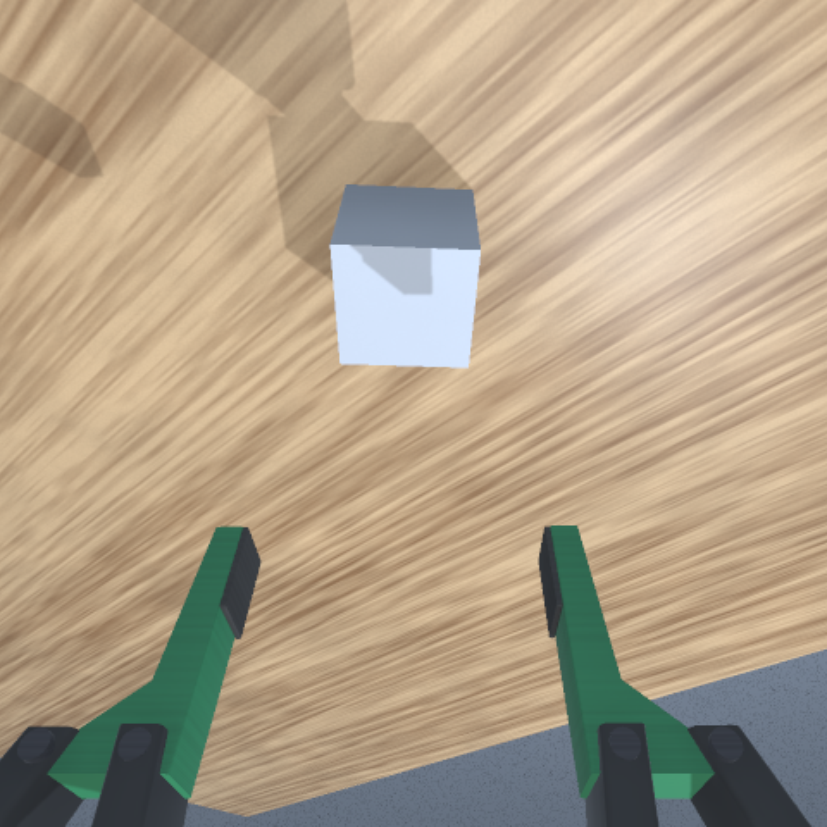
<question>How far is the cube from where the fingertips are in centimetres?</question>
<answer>6.7 cm</answer>
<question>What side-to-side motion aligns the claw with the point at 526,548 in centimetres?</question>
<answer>5.2 cm right</answer>
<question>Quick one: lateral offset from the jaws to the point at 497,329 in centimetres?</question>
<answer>2.9 cm right</answer>
